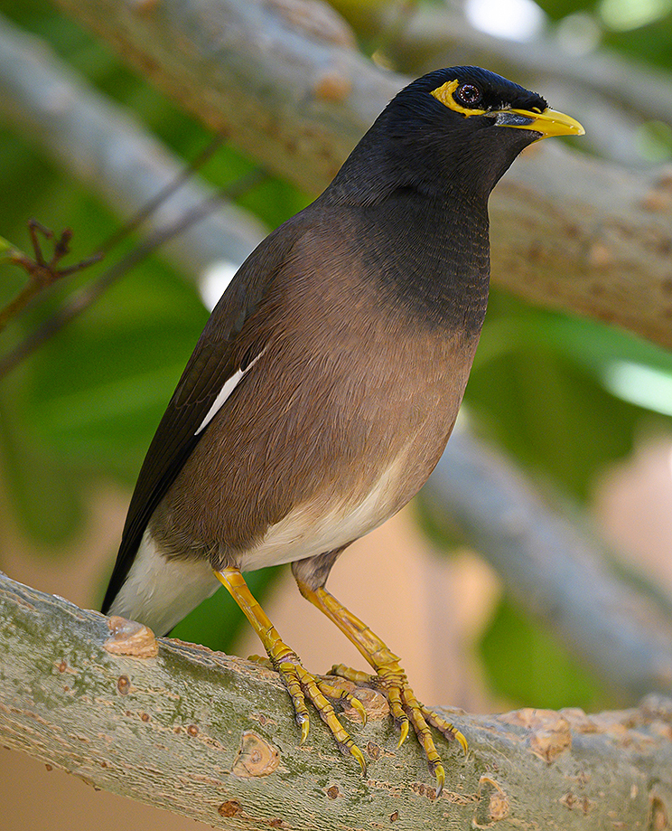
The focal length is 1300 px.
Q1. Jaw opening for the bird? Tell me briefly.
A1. In reality, the bird is 78 mm wide.

